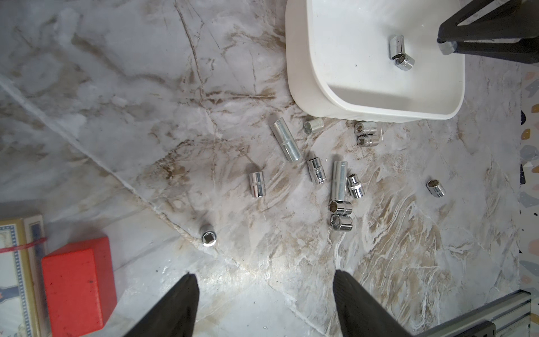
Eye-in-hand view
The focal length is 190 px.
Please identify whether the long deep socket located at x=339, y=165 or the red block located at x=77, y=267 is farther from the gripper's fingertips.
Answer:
The long deep socket.
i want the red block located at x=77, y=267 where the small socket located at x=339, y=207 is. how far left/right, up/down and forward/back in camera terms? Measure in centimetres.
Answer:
22 centimeters right, 2 centimeters up, 10 centimeters forward.
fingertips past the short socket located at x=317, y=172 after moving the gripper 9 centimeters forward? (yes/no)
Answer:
No.
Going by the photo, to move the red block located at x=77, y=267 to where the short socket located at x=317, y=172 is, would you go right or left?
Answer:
Right.
